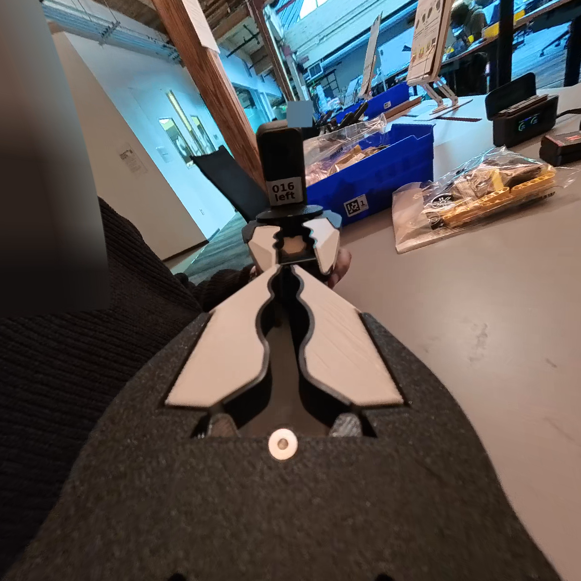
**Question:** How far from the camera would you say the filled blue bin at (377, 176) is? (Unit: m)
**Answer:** about 0.425 m

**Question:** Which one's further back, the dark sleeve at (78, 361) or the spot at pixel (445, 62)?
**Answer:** the spot at pixel (445, 62)

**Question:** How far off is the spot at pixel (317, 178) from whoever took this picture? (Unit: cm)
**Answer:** about 57.6 cm

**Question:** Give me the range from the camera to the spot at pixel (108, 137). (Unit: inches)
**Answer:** about 133.5 in

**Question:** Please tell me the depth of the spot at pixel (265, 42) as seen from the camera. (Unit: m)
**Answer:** about 4.687 m

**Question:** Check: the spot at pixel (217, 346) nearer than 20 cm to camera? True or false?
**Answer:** true

